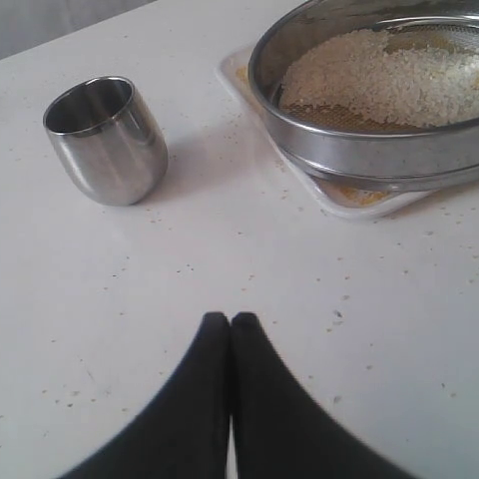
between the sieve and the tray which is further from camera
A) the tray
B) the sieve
A
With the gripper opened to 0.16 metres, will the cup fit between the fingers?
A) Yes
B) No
A
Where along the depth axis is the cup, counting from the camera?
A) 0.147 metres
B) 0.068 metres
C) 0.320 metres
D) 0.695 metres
C
